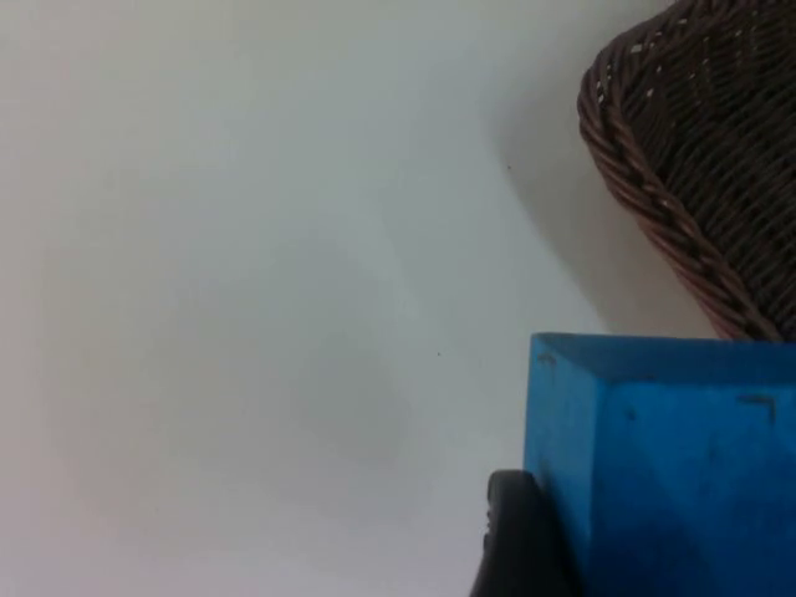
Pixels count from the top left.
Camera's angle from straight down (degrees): 16°
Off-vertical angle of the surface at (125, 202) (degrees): 90°
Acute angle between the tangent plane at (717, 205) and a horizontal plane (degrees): 1°
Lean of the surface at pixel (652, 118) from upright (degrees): 29°
